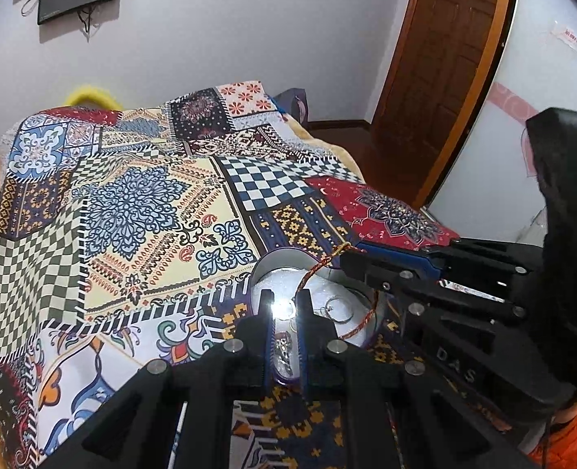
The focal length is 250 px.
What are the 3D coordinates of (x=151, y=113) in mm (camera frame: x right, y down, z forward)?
(-365, -321, 539)

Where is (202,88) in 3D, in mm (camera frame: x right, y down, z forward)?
(-464, -788, 1133)

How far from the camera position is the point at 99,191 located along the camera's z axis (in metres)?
0.234

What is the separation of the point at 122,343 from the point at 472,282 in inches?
9.60

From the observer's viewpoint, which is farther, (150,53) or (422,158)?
(422,158)

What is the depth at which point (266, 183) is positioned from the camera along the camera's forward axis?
0.292 metres

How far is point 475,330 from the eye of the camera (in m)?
0.069

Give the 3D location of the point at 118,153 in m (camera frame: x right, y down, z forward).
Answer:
(-0.310, -0.149, 0.365)

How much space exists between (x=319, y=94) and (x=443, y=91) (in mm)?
890

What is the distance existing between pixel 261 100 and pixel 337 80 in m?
1.291

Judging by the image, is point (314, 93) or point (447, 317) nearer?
point (447, 317)

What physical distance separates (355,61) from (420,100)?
556 mm

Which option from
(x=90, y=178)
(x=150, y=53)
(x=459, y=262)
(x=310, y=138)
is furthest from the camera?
(x=150, y=53)

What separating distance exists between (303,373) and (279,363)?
0.070 meters

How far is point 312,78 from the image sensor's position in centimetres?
145.3

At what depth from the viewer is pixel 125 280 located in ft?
0.588

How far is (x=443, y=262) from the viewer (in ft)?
0.411

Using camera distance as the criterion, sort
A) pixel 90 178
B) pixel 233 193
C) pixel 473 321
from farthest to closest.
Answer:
1. pixel 90 178
2. pixel 233 193
3. pixel 473 321

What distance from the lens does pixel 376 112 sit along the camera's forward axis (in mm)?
1868

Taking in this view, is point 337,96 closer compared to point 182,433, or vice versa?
point 182,433

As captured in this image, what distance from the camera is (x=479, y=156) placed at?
81.5 cm

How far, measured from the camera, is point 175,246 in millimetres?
212

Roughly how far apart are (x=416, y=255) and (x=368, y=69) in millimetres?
2056
